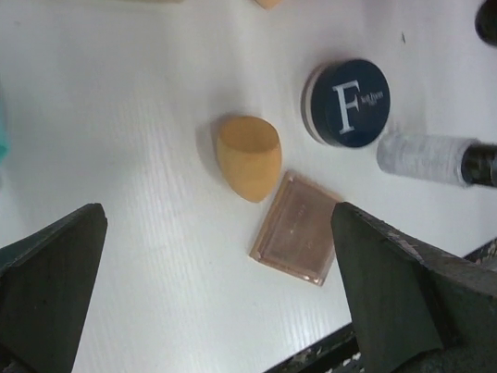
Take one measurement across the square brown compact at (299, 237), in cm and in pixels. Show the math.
True size ≈ 6.6 cm
Endpoints: (285, 271), (321, 188)
Size in the image = sqrt((321 - 285)^2 + (271 - 188)^2) = 90 px
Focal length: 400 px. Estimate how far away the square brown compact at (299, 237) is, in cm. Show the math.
Depth = focal length * true size / size in the image = 400 * 6.6 / 90 = 29.3 cm
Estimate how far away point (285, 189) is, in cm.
28.5
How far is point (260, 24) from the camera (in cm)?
26.8
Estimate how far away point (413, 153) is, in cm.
30.2
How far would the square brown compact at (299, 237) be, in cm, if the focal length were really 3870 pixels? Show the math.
Depth = focal length * true size / size in the image = 3870 * 6.6 / 90 = 283.8 cm
